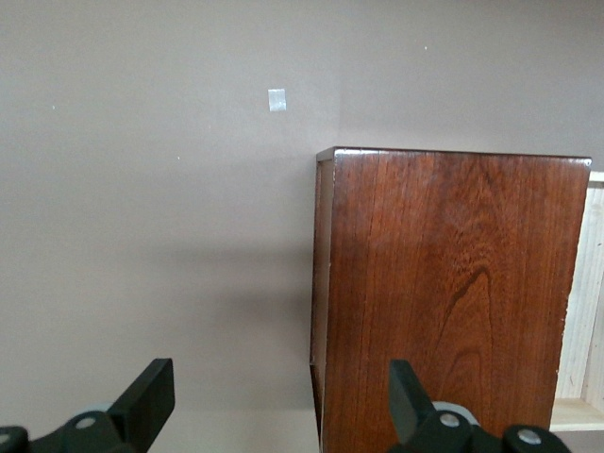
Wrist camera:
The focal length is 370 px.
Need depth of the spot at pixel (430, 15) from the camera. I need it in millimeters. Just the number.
527
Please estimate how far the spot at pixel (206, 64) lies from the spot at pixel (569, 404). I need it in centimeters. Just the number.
69.3
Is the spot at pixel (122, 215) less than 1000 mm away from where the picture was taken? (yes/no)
Yes
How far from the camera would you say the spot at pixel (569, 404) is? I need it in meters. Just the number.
0.497
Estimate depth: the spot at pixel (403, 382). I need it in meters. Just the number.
0.127
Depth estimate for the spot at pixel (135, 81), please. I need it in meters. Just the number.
0.518
